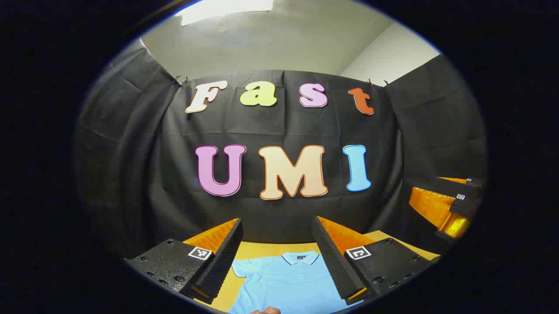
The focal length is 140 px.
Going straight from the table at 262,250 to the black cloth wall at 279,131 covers 72 cm.
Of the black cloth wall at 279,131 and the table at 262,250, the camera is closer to the table.
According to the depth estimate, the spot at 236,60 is 165 cm from the camera.
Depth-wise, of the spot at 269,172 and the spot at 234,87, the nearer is the spot at 269,172.
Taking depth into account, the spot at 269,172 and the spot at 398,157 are 79 cm apart.
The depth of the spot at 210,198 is 65 cm.
